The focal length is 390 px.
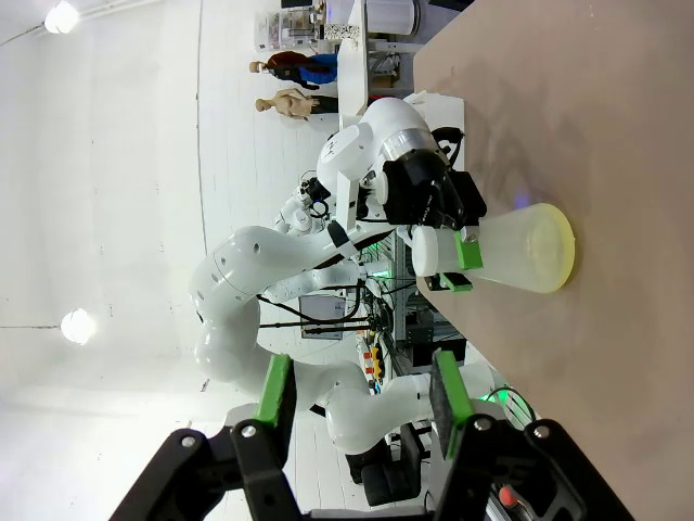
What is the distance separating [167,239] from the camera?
160.94 inches

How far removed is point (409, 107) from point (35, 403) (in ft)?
15.486

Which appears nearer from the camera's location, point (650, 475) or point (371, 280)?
point (650, 475)

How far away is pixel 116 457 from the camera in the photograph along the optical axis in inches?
108.63

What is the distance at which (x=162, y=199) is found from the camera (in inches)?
156.18

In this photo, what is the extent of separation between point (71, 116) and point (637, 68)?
4952mm

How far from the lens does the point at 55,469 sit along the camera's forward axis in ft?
7.862

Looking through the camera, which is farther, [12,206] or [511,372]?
[12,206]

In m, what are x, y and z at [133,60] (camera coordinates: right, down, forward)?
(-2.416, -2.283, 3.490)

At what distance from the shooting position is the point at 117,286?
13.337 ft

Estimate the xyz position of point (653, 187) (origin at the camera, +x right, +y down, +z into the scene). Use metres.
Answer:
(0.256, -0.066, 0.258)

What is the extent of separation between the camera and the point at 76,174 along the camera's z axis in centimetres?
363.7

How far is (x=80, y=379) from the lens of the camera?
371.9 cm

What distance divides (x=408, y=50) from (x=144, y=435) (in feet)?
12.192

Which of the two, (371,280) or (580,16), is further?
(371,280)

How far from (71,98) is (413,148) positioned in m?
4.756

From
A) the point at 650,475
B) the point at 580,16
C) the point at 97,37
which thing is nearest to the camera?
the point at 650,475

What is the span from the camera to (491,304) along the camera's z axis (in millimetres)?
589

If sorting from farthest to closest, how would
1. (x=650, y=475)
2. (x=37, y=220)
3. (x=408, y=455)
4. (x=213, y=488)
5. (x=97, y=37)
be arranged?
(x=37, y=220)
(x=97, y=37)
(x=408, y=455)
(x=650, y=475)
(x=213, y=488)

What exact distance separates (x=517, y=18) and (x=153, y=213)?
14.162ft

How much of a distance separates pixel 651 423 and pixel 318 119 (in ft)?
14.237

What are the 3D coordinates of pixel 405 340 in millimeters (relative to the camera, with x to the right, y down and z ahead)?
(275, 379, 1955)

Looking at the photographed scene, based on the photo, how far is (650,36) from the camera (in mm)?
220
